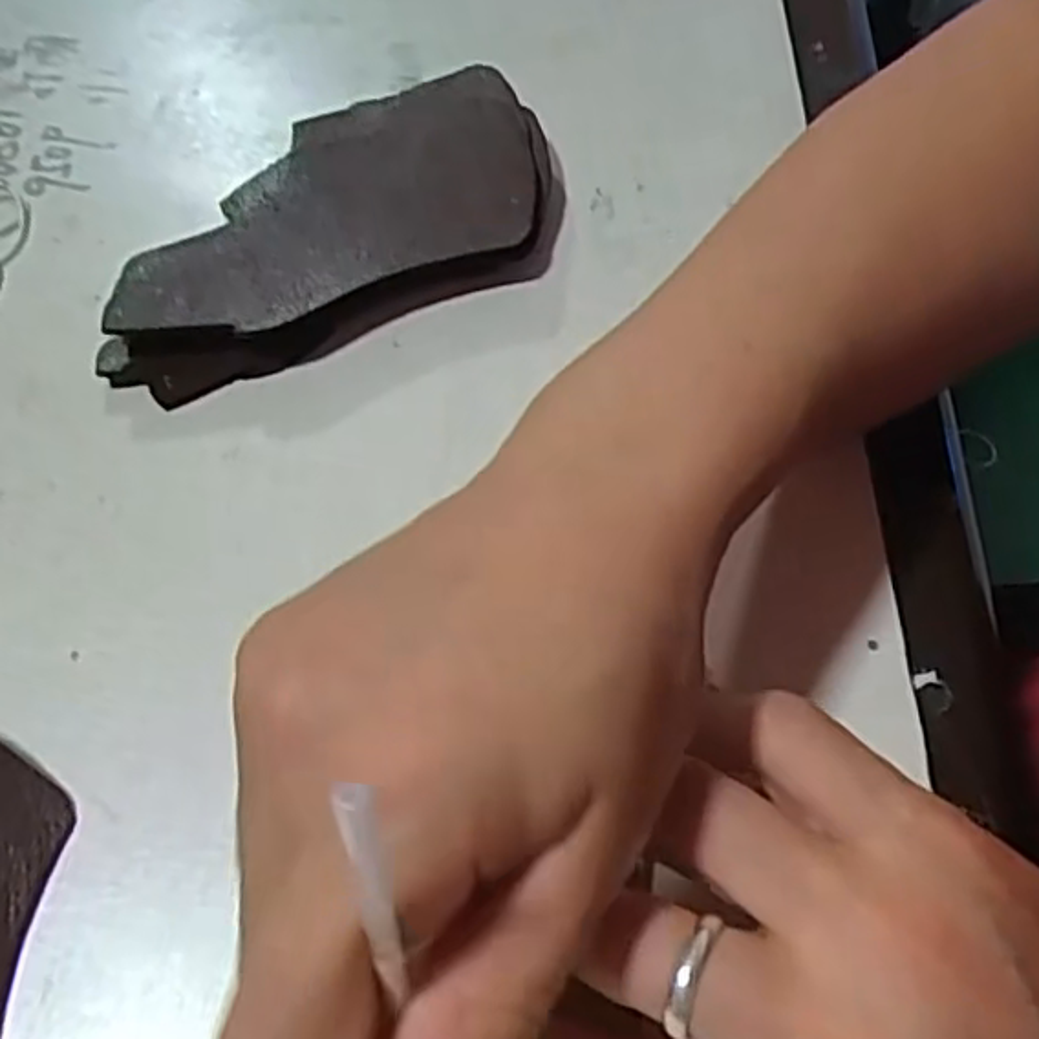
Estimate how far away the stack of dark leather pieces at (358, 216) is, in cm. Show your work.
Edges: (99, 348), (562, 176)
True span ≈ 16.7 cm
Apparent span = sqrt((562 - 99)^2 + (348 - 176)^2) = 494 px
Focal length ≈ 1030 px
Distance from the camera = focal length * true span / apparent span = 1030 * 16.7 / 494 = 34.8 cm
